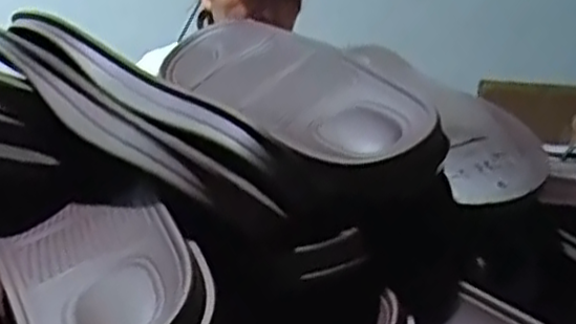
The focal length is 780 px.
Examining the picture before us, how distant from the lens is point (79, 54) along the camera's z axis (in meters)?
0.459

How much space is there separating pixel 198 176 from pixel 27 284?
92 millimetres

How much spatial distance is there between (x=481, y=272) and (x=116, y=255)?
0.205m

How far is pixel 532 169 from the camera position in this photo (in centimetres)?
44.8

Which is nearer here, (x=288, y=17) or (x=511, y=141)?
(x=511, y=141)

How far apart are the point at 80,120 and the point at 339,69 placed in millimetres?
158

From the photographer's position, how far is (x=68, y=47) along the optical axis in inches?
18.30

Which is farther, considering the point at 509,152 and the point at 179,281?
the point at 509,152

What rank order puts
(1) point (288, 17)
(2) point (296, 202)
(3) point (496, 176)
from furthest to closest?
(1) point (288, 17)
(3) point (496, 176)
(2) point (296, 202)

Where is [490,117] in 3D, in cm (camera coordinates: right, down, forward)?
(12.8, -2.8, 48.9)

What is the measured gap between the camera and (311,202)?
380 millimetres

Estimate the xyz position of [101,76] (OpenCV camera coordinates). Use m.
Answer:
(-0.105, -0.048, 0.441)

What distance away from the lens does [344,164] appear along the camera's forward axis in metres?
0.387

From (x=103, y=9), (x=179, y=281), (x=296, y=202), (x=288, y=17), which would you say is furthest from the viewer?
(x=103, y=9)

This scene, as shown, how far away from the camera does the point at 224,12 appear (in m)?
1.244

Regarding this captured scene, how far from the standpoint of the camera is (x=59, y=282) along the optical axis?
35.0 centimetres

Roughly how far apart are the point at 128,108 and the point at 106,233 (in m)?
0.074

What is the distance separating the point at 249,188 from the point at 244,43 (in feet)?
0.770

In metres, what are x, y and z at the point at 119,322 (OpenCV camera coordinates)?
(-0.068, 0.064, 0.314)

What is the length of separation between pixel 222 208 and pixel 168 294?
0.179 feet

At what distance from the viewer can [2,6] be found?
6.599 feet

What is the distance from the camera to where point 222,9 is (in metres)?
1.242

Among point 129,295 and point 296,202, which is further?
point 296,202
